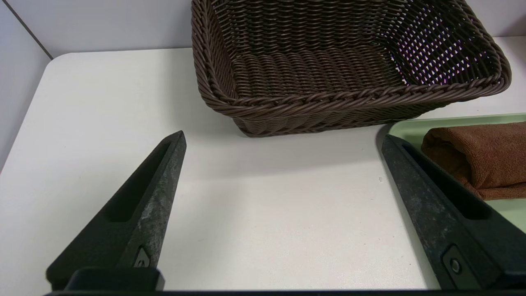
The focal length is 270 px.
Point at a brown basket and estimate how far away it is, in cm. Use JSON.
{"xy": [313, 66], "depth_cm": 36.2}
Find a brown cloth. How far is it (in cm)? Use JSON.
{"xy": [479, 151], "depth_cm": 24.5}
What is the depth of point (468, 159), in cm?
24.9
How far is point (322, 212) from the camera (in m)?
0.272
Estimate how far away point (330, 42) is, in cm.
37.6
